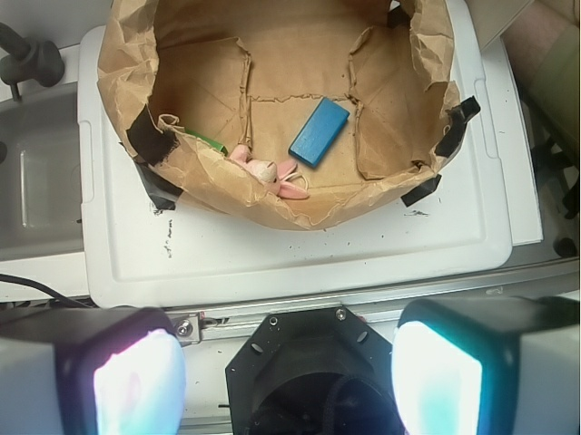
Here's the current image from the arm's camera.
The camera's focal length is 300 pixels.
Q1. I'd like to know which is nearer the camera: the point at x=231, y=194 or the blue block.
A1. point at x=231, y=194

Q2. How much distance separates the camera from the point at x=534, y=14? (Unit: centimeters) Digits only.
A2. 37.6

